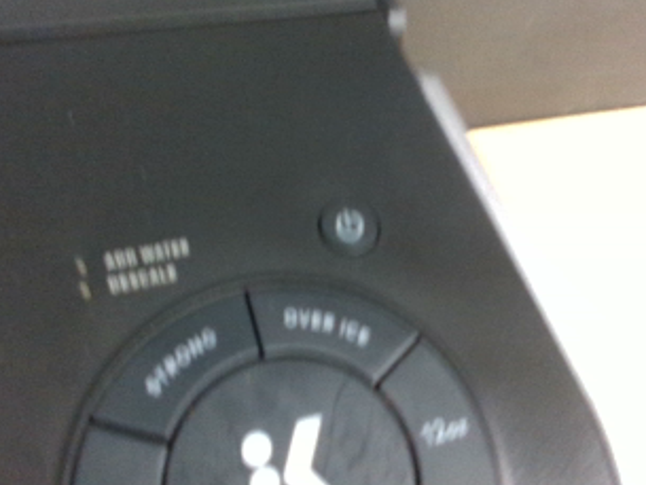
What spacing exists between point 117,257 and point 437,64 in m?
0.421

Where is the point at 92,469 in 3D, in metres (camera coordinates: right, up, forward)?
(-0.035, -0.034, 0.100)

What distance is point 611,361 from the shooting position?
473 mm

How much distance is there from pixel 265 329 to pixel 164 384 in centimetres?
1.9

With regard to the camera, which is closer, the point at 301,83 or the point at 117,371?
the point at 117,371

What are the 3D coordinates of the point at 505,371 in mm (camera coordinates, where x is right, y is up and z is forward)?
(33, -23, 116)

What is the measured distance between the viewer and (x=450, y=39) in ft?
1.554

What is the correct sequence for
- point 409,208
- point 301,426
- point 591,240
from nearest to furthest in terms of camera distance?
point 301,426
point 409,208
point 591,240

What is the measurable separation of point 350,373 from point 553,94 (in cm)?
52.4

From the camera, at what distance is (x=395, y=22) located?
0.547 ft

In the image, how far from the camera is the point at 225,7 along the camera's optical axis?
16.0 cm

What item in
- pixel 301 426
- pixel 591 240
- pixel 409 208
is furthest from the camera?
pixel 591 240

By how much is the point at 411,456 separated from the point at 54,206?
0.079m

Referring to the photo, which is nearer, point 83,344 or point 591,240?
point 83,344

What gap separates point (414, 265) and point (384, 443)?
3.5cm

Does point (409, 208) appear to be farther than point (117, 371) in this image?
Yes

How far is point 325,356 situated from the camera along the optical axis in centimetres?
11.3

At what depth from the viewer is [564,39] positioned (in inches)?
19.73

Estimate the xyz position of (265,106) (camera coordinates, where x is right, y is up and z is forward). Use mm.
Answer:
(-13, 30, 144)

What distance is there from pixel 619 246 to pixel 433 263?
46.4 cm

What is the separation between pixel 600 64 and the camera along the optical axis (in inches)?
21.49

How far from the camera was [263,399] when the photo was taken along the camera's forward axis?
10.8 centimetres

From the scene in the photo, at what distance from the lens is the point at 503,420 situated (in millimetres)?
111
